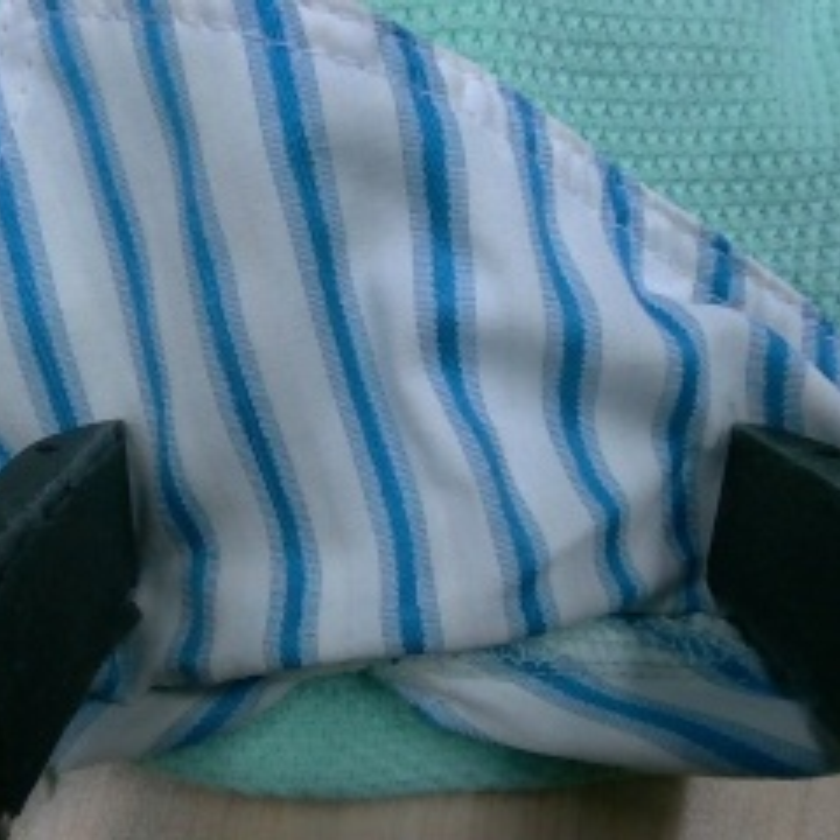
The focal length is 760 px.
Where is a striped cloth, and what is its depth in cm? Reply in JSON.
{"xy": [351, 351], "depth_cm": 8.5}
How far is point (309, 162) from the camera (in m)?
0.08
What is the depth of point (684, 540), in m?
0.09
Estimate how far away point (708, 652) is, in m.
0.09
